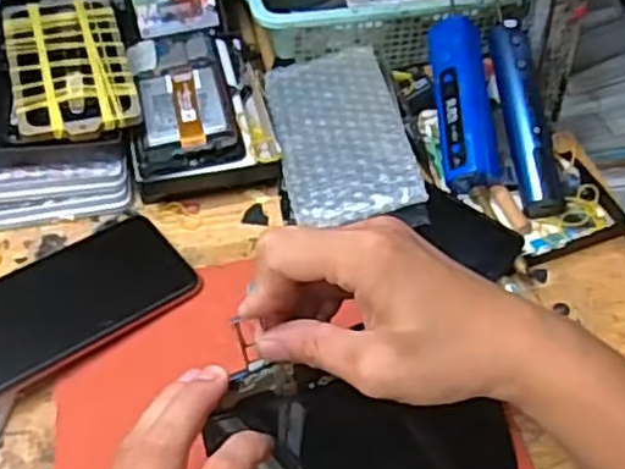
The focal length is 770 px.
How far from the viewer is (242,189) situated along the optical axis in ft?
1.87

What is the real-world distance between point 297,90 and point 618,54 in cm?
38.1

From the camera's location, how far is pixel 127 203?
1.832 feet

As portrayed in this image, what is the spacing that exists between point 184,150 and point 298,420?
0.71 metres

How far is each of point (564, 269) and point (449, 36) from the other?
189 millimetres

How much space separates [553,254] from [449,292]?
201 millimetres

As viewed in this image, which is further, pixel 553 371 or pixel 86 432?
pixel 86 432

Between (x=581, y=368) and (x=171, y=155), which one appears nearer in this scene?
(x=581, y=368)

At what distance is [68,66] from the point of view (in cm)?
56.7

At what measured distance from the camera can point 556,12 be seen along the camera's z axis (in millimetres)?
534

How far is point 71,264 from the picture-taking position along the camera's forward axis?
47.7 centimetres

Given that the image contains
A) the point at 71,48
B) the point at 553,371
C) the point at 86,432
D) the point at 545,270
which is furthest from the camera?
the point at 71,48

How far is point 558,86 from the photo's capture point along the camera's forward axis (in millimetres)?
578

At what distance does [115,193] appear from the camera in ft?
1.81

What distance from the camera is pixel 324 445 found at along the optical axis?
113.6cm

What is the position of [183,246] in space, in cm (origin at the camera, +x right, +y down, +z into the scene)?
(-8.5, 0.8, 53.6)

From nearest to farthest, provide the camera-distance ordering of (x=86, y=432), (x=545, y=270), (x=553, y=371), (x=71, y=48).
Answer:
(x=553, y=371) < (x=86, y=432) < (x=545, y=270) < (x=71, y=48)

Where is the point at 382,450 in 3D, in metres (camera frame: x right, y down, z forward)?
(0.106, 0.315, 1.110)

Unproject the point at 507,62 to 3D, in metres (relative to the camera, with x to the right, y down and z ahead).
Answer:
(0.144, -0.125, 0.560)

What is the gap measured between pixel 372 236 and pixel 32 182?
0.30 metres

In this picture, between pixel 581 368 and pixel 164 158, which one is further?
pixel 164 158

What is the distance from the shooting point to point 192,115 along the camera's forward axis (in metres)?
0.57

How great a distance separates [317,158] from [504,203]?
13.6 centimetres
